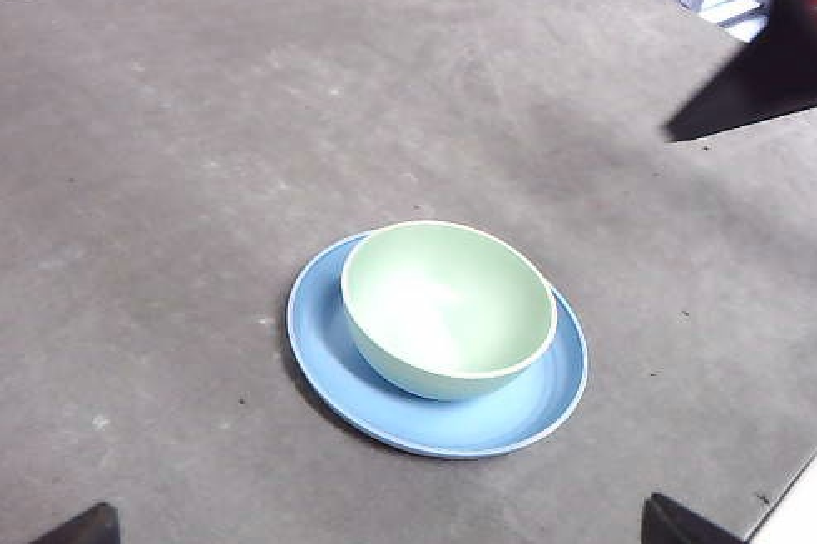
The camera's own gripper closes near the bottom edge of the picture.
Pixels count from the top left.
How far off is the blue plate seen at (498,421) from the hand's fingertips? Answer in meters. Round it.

0.36m

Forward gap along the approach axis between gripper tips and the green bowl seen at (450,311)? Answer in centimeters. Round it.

40cm

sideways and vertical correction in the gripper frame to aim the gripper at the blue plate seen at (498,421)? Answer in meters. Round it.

0.07m right, 0.14m down

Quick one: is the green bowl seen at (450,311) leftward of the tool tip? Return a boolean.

False

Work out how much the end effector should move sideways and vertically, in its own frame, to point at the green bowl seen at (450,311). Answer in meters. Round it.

0.05m right, 0.10m down

